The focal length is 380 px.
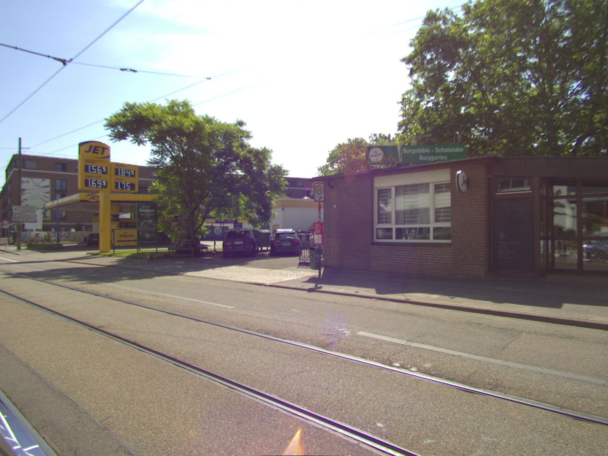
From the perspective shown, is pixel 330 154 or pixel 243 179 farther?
pixel 330 154

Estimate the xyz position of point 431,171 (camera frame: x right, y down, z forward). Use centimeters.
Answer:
(400, -174, 1197)

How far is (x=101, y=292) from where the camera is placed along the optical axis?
10.1 m

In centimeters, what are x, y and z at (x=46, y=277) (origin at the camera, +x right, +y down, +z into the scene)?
(-946, 177, 1386)

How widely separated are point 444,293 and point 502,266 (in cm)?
278

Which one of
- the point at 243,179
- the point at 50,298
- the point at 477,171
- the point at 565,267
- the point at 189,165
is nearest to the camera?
the point at 50,298

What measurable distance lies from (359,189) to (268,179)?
11.1 metres

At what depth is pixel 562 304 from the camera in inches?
299

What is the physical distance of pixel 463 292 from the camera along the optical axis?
358 inches

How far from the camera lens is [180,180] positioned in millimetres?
26383

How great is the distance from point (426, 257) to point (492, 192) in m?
2.64

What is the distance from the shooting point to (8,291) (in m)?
10.3

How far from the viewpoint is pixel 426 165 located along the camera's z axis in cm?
1155

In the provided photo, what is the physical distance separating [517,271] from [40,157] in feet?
304

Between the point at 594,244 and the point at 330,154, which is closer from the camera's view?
the point at 594,244

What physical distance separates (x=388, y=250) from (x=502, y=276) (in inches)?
135

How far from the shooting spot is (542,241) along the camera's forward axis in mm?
10137

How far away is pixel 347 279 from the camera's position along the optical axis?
12.0 meters

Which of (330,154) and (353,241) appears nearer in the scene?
(353,241)

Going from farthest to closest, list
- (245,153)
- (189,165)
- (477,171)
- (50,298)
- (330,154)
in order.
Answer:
(330,154) → (245,153) → (189,165) → (477,171) → (50,298)

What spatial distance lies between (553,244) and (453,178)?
3.38 m

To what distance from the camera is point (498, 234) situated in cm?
1083

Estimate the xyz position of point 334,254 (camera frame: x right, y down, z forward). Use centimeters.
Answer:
(115, 96, 1415)
